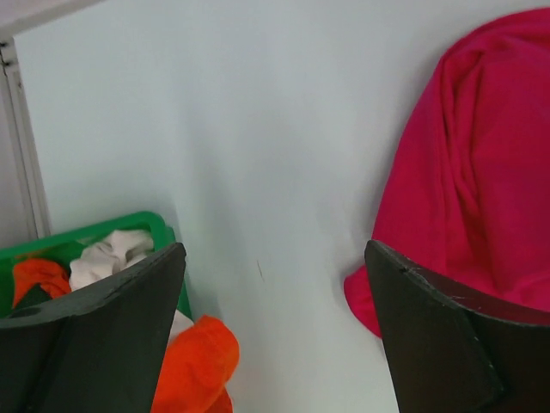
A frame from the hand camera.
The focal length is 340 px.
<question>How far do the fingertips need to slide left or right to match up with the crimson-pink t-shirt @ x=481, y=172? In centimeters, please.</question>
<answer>18.7 cm right, approximately.</answer>
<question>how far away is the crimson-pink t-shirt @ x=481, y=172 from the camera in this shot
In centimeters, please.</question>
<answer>About 30.2 cm.</answer>
